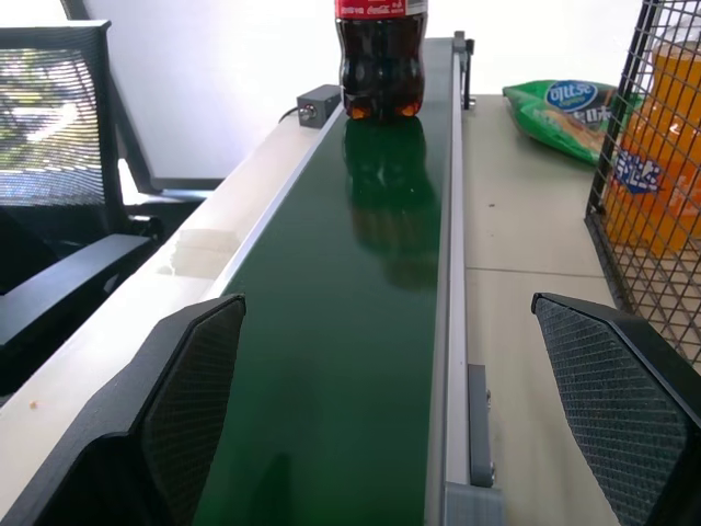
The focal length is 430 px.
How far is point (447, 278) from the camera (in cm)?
15.8
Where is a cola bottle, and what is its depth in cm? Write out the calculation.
Position in the image: (380, 56)
Endpoints: (341, 59), (422, 59)
Apparent size = 422 − 341 = 81 px
Real size ≈ 5.5 cm
Depth = focal length × real size ÷ apparent size = 430 × 5.5 ÷ 81 = 29.2 cm
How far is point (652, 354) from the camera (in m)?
0.066
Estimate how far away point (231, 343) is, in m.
0.092
